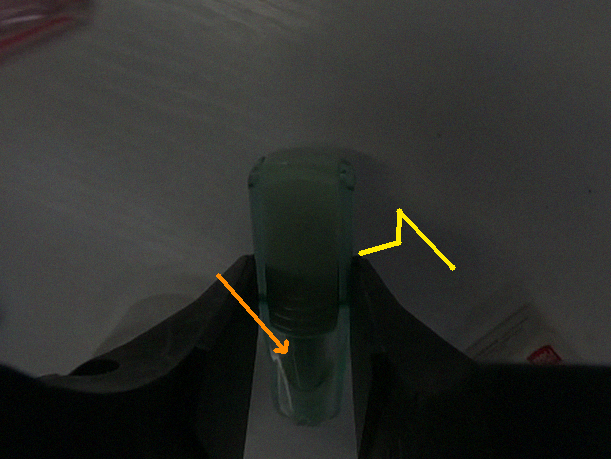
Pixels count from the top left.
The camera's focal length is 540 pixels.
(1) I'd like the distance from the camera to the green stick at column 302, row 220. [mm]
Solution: The depth is 136 mm.
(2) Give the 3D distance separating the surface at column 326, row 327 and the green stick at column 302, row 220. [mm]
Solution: Close to 32 mm.
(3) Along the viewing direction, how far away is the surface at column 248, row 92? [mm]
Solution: It's roughly 158 mm from the lens.
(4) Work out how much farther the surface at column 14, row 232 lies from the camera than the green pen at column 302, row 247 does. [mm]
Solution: Around 36 mm, I think.
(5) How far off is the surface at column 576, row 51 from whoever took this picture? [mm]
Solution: Its depth is about 150 mm.
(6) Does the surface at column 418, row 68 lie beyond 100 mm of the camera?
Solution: Yes
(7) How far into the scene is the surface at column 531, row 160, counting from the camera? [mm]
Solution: About 161 mm.
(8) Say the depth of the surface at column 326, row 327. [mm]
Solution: Approximately 148 mm.
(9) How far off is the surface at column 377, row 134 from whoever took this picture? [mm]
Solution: It's 160 mm away.
